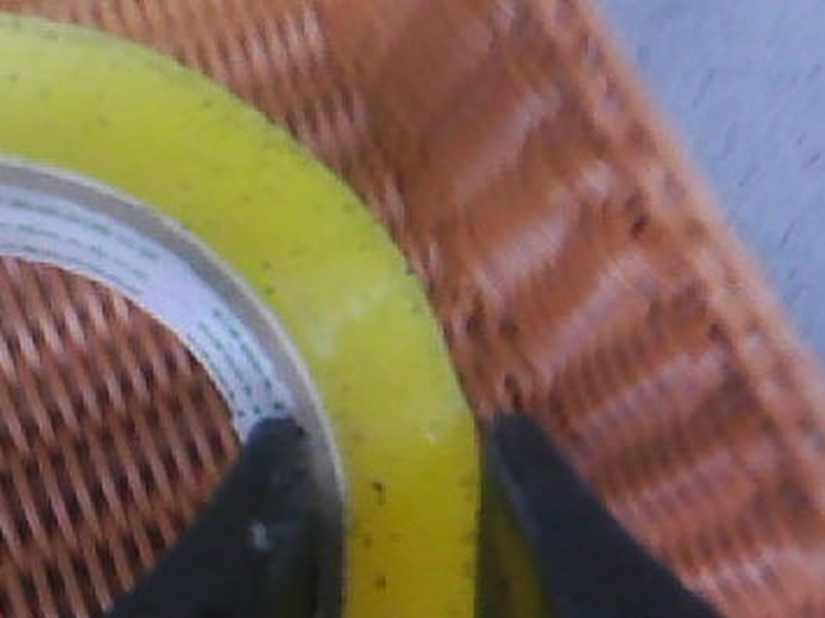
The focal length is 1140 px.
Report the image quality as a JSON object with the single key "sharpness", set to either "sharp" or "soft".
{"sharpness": "soft"}

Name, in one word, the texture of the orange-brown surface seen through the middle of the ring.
Woven

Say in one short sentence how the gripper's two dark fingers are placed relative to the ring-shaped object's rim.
The fingers are on either side of the rim, one inside the ring and one outside.

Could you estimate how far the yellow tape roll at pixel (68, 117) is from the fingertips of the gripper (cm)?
The yellow tape roll at pixel (68, 117) is located 5.4 centimeters from the end effector's fingertips.

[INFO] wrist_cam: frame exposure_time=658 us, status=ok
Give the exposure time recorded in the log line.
658 us

